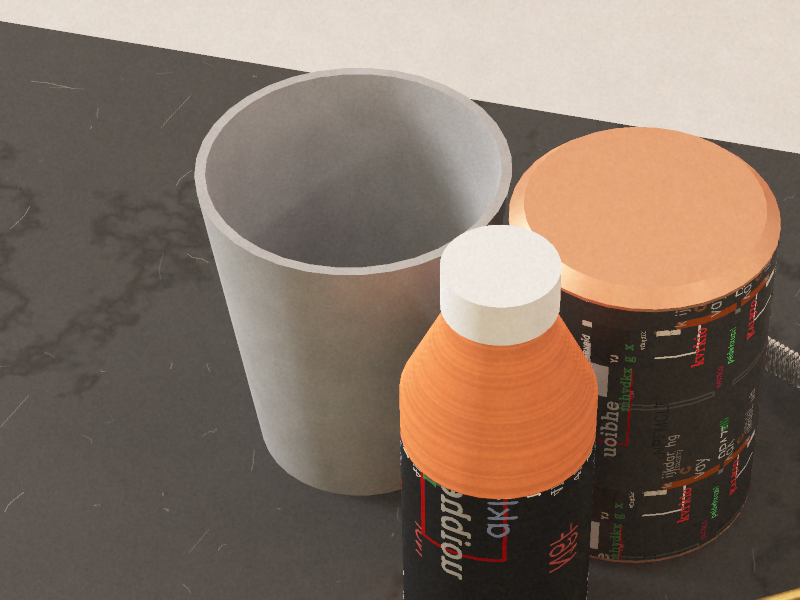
If I'm looking through this camera, how far away is the can seen at x=662, y=324 in metres? No need to be exact. 0.66
Please verify whether the lens is less than 2m from the cup seen at x=342, y=206. Write 1 for yes and 0 for no. 1
Less than 1.6m from the camera: is that where the bottle seen at x=497, y=431 is? Write 1 for yes and 0 for no. 1
